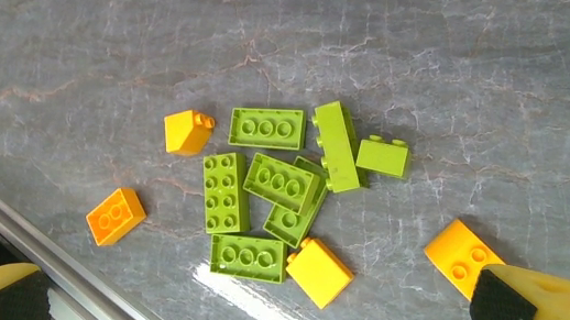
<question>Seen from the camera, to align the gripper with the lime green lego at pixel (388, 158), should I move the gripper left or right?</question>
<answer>right</answer>
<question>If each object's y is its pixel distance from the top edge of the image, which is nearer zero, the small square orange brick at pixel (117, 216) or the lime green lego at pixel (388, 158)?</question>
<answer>the lime green lego</answer>
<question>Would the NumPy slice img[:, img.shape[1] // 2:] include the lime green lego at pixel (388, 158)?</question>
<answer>yes</answer>
